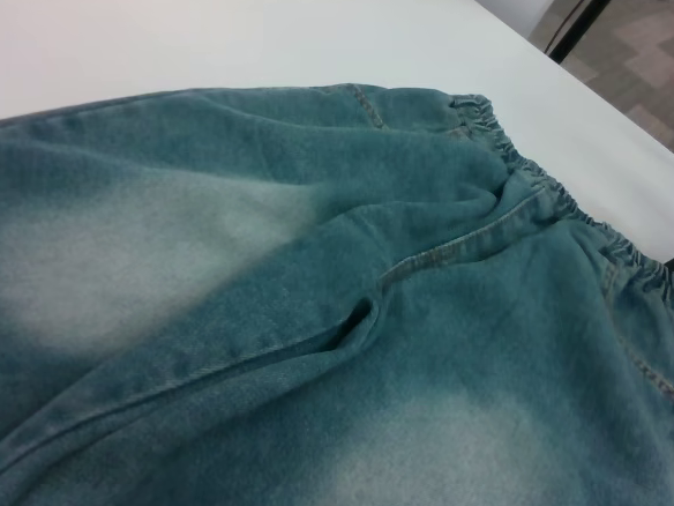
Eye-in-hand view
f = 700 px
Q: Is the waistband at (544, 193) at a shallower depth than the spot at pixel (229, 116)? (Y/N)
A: N
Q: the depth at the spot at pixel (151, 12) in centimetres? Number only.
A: 49.1
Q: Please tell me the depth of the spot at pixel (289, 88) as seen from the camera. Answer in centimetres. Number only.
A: 47.5
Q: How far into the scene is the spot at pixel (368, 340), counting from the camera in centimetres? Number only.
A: 33.1
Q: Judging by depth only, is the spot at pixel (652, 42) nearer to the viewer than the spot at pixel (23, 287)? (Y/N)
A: N
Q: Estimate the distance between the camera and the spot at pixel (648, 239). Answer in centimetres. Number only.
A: 58.2
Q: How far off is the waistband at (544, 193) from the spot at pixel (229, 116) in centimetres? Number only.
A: 22.6
